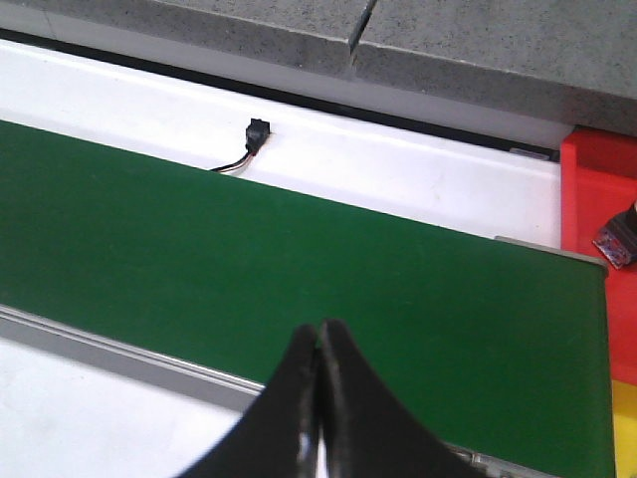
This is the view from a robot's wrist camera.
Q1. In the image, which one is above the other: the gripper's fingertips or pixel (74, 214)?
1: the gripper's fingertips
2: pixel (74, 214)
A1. 2

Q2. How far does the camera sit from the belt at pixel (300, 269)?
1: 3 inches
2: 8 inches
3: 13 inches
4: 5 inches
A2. 3

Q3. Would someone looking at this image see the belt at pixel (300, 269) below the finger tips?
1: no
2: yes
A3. 1

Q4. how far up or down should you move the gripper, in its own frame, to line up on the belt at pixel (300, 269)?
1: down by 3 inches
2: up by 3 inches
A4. 1

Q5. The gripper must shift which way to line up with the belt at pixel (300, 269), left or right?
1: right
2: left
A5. 2

